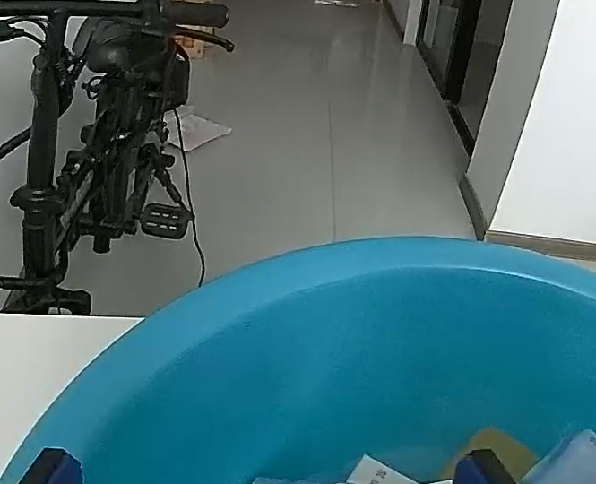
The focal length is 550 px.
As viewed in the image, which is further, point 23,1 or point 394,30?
point 394,30

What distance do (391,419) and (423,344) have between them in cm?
4.2

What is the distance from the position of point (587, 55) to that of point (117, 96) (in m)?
1.12

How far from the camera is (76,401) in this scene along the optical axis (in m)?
0.16

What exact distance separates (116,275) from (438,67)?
186.5cm

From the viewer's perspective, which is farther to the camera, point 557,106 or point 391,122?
point 391,122

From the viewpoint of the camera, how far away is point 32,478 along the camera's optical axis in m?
0.09

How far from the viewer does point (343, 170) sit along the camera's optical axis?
1.85 metres

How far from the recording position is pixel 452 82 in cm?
232.8

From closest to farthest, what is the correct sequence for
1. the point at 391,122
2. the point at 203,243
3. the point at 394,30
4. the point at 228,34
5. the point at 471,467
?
the point at 471,467 < the point at 203,243 < the point at 391,122 < the point at 228,34 < the point at 394,30

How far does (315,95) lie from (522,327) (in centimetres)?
214.7

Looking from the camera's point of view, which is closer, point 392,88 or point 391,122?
point 391,122

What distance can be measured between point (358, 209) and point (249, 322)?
1502 mm

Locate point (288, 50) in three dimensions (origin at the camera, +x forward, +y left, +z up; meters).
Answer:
(2.668, 0.041, 0.969)

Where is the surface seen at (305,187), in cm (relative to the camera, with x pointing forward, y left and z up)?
(175.4, -2.3, 17.3)

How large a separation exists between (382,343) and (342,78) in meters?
2.36

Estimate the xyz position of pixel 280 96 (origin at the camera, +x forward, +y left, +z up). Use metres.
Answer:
(2.241, 0.066, 0.608)

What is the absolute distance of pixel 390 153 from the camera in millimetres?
1967

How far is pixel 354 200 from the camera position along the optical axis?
1722 millimetres

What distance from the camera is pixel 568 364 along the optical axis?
23.5cm

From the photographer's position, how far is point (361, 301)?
9.00 inches

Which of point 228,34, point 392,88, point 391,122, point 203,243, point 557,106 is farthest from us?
point 228,34

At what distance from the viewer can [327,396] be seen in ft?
0.78
